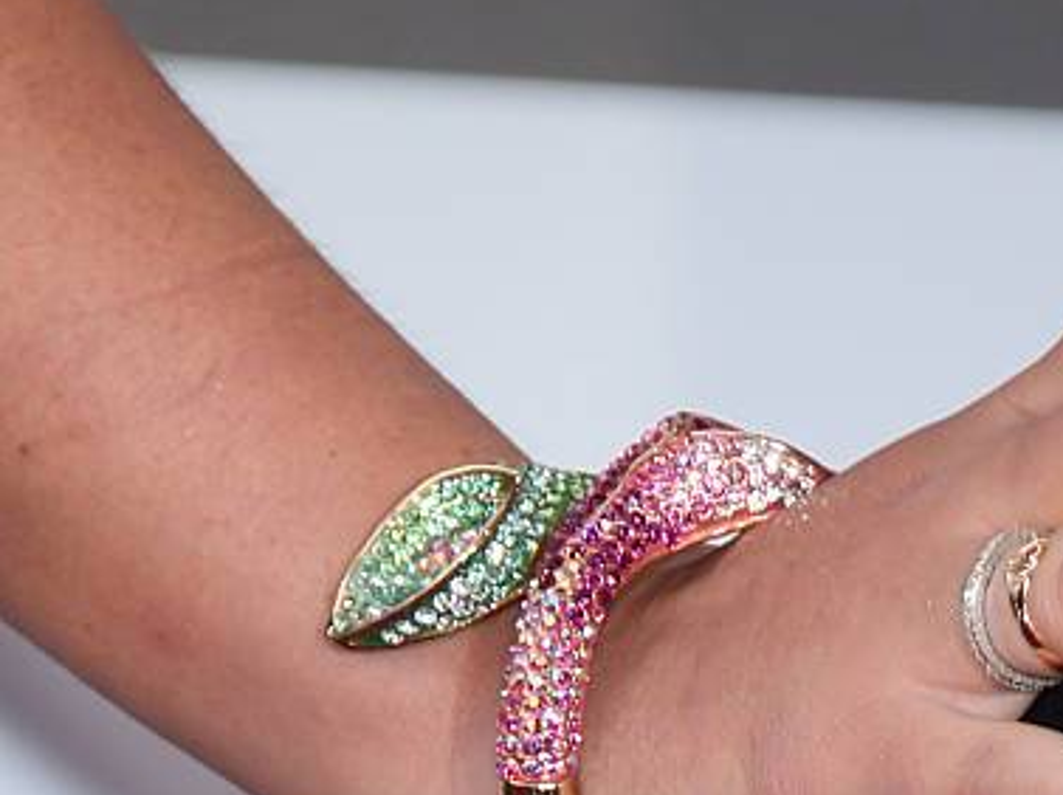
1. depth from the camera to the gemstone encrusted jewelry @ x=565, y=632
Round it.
~58cm.
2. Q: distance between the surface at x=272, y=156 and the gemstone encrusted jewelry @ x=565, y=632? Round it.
~20cm.
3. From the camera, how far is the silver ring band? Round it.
~53cm.
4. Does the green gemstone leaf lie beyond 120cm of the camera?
No.
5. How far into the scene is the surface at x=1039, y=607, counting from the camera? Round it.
~53cm.
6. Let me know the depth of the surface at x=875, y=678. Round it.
~54cm.
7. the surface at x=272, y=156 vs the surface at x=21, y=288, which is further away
The surface at x=272, y=156.
